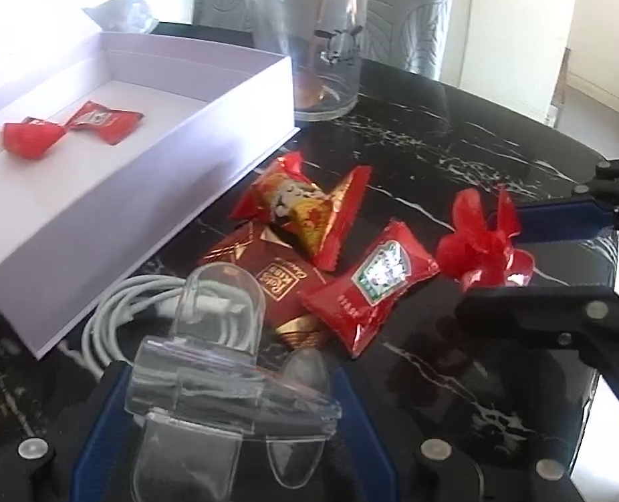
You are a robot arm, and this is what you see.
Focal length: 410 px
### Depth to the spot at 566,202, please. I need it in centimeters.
About 14.4 cm

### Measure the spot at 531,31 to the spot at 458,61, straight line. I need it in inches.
About 13.9 in

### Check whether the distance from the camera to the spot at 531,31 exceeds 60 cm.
Yes

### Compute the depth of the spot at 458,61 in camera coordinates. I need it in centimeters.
About 148.2 cm

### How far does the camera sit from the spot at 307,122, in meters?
About 0.293 m

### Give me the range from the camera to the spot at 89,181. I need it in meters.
About 0.248 m

